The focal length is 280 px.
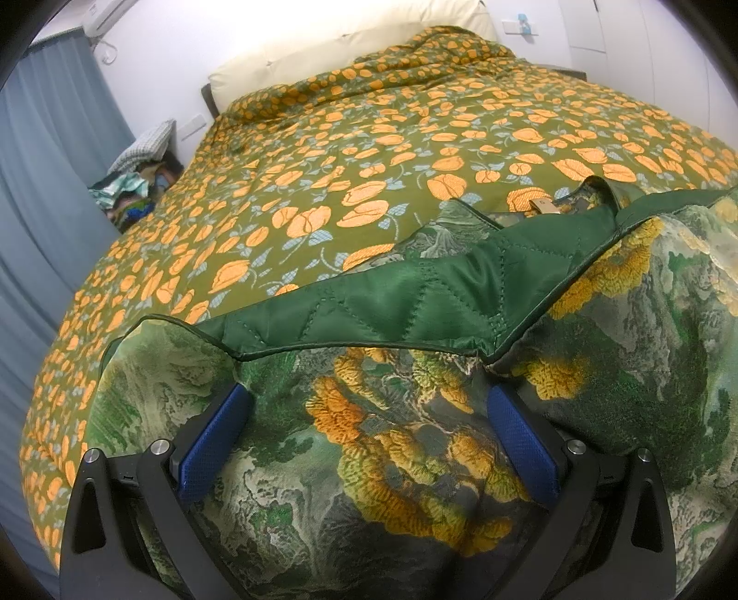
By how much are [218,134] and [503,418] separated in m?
1.646

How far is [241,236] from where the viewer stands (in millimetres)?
311

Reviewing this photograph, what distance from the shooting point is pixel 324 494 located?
82 millimetres

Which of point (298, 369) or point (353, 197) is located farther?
point (353, 197)

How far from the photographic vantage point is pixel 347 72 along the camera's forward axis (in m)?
0.822

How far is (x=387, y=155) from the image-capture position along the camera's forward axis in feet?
1.140

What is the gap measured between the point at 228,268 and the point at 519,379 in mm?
277

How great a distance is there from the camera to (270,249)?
0.268m

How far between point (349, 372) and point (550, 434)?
0.279ft

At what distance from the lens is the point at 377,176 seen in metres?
0.307

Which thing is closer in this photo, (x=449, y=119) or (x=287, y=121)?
(x=449, y=119)

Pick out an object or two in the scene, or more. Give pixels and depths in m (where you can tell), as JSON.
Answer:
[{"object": "cream padded headboard", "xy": [350, 50]}, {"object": "green landscape-print quilted jacket", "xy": [415, 461], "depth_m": 0.090}, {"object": "small tan label", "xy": [544, 205]}, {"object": "grey-blue curtain", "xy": [50, 161]}]

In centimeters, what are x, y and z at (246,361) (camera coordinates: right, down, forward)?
(-6.2, 2.8, 13.6)

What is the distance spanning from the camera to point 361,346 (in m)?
0.130

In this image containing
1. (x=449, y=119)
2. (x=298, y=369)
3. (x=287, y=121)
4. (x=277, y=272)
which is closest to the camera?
(x=298, y=369)

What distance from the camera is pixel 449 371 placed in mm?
116

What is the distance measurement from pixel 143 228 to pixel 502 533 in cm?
103.4

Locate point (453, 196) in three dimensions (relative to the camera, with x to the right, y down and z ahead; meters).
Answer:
(0.077, -0.098, 0.233)
